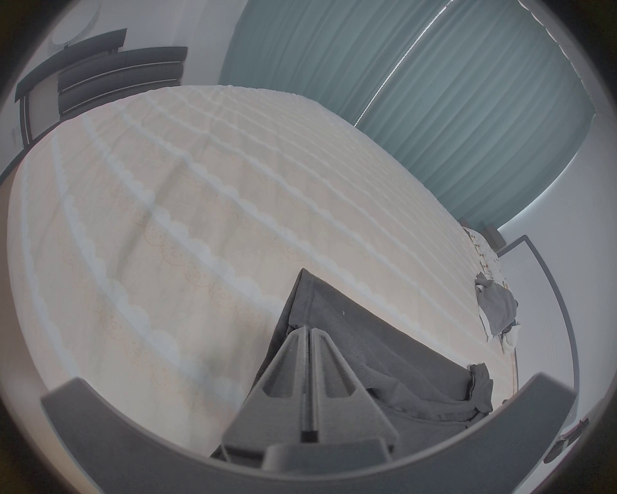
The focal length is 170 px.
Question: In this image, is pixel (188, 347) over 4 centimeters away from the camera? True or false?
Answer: True.

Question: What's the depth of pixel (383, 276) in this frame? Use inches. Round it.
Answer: Around 9 inches.

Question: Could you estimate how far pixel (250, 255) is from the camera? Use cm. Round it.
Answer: Around 16 centimeters.

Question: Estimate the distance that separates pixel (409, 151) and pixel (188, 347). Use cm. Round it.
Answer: Around 167 centimeters.

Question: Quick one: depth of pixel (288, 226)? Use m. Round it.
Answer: Around 0.20 meters.

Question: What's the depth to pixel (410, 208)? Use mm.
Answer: Around 478 millimeters.

